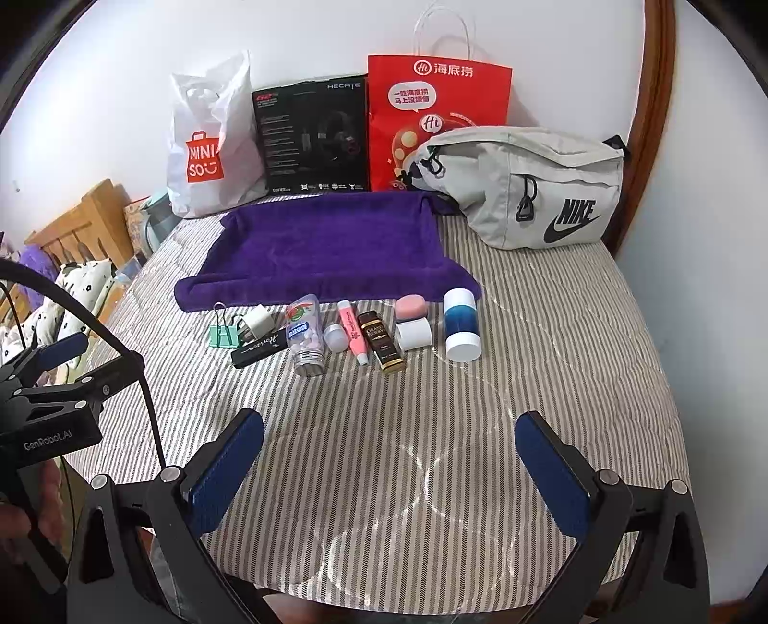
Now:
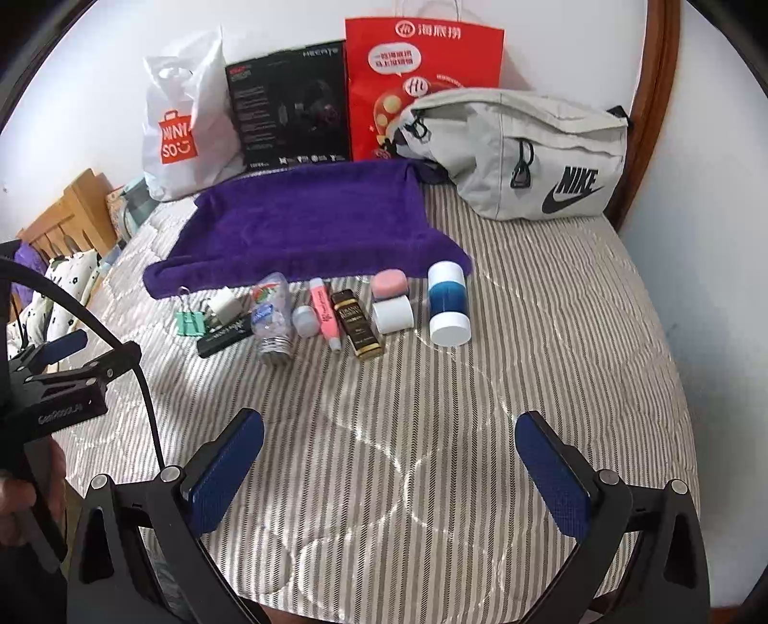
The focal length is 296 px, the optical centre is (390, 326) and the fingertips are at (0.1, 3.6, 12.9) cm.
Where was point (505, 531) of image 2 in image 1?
[513, 521]
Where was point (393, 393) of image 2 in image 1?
[415, 402]
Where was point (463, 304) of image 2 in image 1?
[475, 325]
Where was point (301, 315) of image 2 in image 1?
[332, 332]
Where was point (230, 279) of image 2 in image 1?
[261, 297]
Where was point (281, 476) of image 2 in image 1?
[314, 475]
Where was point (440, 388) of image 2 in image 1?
[455, 397]
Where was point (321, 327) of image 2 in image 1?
[350, 343]
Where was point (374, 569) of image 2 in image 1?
[398, 555]
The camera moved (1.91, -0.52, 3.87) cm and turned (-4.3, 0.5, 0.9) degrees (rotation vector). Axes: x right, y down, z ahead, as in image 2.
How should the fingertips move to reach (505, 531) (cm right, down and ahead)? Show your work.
Match in image 1: (513, 521)
Lens distortion: significant, but it mostly cancels in the depth
Corrected for the turn = (513, 521) rotated by (4.3, -0.5, -0.9) degrees = (507, 488)
Disparity in y = 488 - 531 = -43 px
Pixels from centre = 488 - 326 = 162 px
Depth = (focal length * move down - pixels from centre * move ahead) / disparity = (296 * (-0.52) - 162 * 3.87) / (-43) = (-153.92 - 626.94) / (-43) = -780.86 / (-43) = 18.2 cm
Right of the camera ~ 9.2 cm
Down from the camera ~ 16.4 cm
Offset = (right, down, depth) - fingertips = (9.2, 16.4, 18.2) - (0.1, 3.6, 12.9) = (9.1, 12.8, 5.3) cm
Between the fingers? no
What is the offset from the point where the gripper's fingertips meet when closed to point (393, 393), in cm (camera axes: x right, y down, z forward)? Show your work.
Match in image 1: (415, 402)
Lens distortion: small
Corrected for the turn = (415, 402) rotated by (4.3, -0.5, -0.9) degrees = (413, 378)
Disparity in x = 413 - 393 = 20 px
Pixels from centre = 413 - 390 = 23 px
Depth = (focal length * move right - pixels from centre * move ahead) / disparity = (296 * 1.91 - 23 * 3.87) / 20 = (565.36 - 89.01) / 20 = 476.35 / 20 = 23.8 cm
Right of the camera = (x - centre x) * depth / focal length = (393 - 390) * 23.8 / 296 = 0.2 cm
Down from the camera = (y - centre y) * depth / focal length = (393 - 326) * 23.8 / 296 = 5.4 cm
Offset = (right, down, depth) - fingertips = (0.2, 5.4, 23.8) - (0.1, 3.6, 12.9) = (0.1, 1.8, 10.9) cm
Between the fingers? no
